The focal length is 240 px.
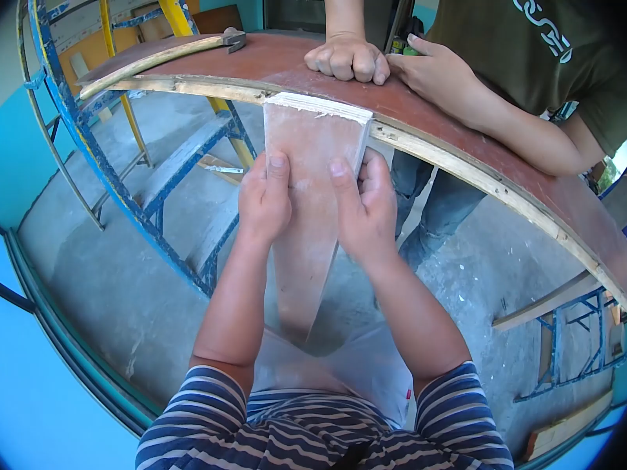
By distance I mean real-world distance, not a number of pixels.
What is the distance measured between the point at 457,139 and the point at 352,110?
122 millimetres

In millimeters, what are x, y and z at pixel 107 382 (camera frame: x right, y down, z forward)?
(-810, 594, 542)

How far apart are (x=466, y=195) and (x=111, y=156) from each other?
7.010 ft

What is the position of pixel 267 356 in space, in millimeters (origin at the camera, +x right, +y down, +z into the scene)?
(-113, 309, 548)

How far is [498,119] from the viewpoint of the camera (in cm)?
18.8

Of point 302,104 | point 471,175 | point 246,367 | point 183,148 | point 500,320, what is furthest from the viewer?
point 500,320

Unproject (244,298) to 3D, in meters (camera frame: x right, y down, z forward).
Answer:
(-0.092, 0.086, 0.306)

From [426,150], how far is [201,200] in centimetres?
116.7

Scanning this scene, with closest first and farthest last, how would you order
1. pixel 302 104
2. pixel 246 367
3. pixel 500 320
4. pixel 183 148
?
pixel 302 104, pixel 246 367, pixel 183 148, pixel 500 320

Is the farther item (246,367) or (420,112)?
(246,367)

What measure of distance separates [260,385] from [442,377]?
408 millimetres

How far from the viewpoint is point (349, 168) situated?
22.6 centimetres

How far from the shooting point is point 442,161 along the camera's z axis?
0.24 meters

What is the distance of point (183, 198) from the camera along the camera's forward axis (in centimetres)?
118.9

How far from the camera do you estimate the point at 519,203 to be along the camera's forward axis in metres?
0.22

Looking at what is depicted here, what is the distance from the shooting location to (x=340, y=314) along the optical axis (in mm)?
962

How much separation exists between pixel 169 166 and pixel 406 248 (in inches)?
33.37

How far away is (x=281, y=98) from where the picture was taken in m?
0.21

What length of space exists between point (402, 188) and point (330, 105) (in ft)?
2.03

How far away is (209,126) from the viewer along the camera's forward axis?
66.8 cm

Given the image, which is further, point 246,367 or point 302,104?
point 246,367

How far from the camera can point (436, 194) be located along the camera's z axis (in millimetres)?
636

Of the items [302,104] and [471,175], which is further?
[471,175]
